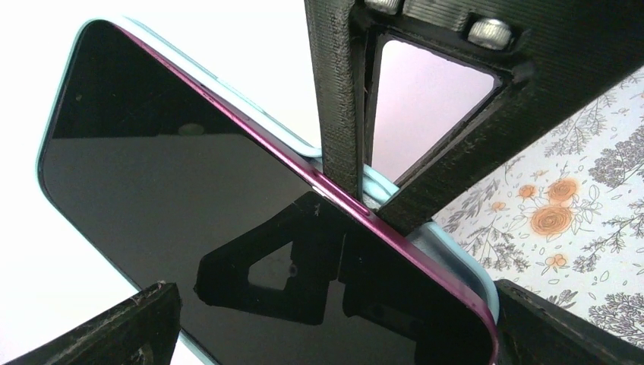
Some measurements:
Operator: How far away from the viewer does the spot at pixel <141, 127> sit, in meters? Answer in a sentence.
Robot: Along the camera's viewing axis, the spot at pixel <141, 127> is 0.093 m out.
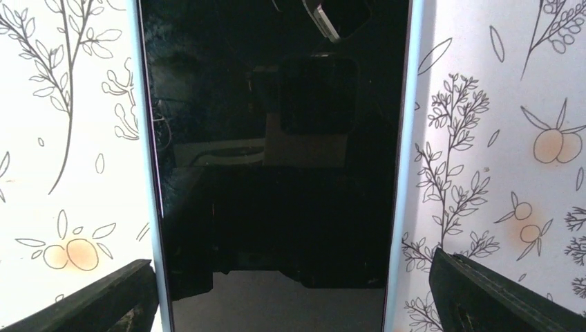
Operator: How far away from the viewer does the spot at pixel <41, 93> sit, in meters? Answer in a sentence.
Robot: Along the camera's viewing axis, the spot at pixel <41, 93> is 0.092 m out.
